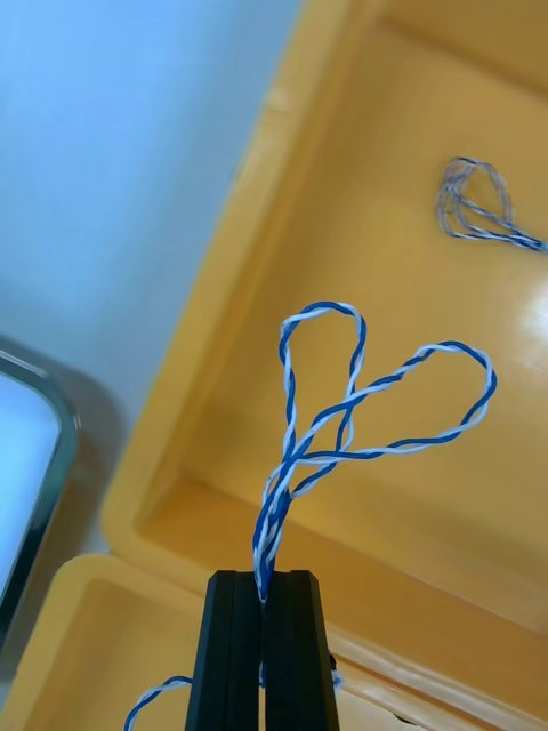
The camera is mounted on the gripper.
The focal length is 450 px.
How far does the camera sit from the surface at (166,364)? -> 196 mm
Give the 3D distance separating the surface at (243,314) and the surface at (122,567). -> 145 mm
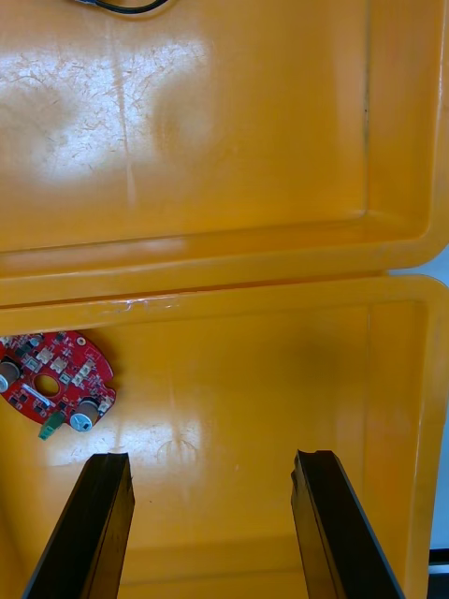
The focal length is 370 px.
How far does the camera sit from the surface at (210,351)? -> 268 mm
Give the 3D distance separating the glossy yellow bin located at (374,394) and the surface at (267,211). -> 156 mm
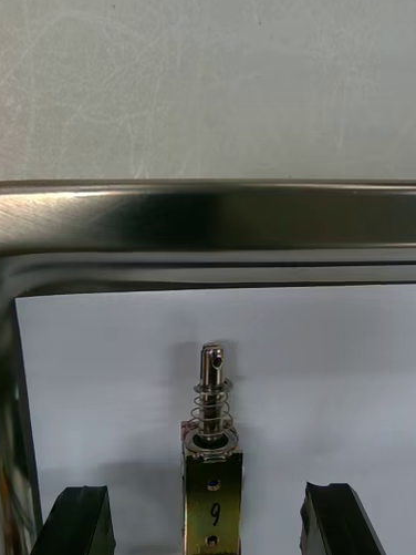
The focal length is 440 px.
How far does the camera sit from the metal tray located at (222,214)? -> 73 mm
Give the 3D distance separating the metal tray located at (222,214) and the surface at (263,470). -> 77 mm
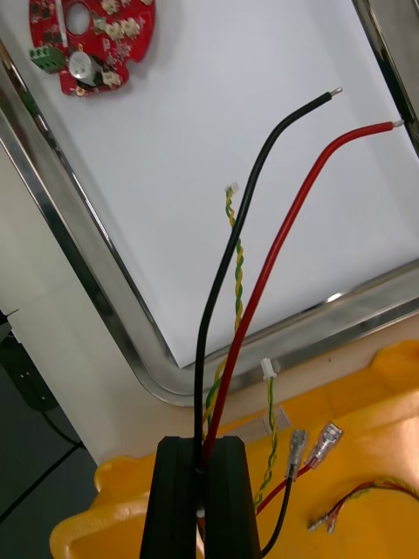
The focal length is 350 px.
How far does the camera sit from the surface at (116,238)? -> 252 mm
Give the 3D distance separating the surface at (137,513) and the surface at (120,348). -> 107 mm
